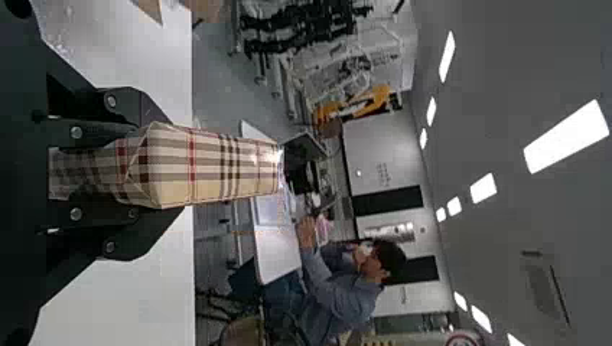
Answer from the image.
Question: Find the depth of pixel (155,49). Use millimeters. A rough figure will do.
Answer: From the viewpoint of this photo, pixel (155,49) is 555 millimetres away.

Question: Can you tell how far pixel (553,172) is from the camera in millimeters? A rough figure will do.
Answer: From the viewpoint of this photo, pixel (553,172) is 2742 millimetres away.

Question: So how far away from us is pixel (101,55) in this picture in millimeters? A rough figure will do.
Answer: The photo places pixel (101,55) at a depth of 433 millimetres.

Question: How far away does pixel (136,58) sit from the point where this was shot in millimeters? A rough figure will do.
Answer: From the viewpoint of this photo, pixel (136,58) is 503 millimetres away.

Question: I'm trying to figure out if pixel (121,85) or pixel (508,300) is closer to the camera. Which?
Answer: Weighing pixel (121,85) against pixel (508,300) for camera distance, the nearer is pixel (121,85).

Question: depth from camera for pixel (488,91)
Use millimeters. A rough figure will do.
Answer: Pixel (488,91) has a depth from the camera of 3821 millimetres.

Question: what is distance between pixel (101,55) and pixel (136,58)
Use millimeters. A rough figure will do.
Answer: A string stretched from pixel (101,55) to pixel (136,58) would measure 74 millimetres.

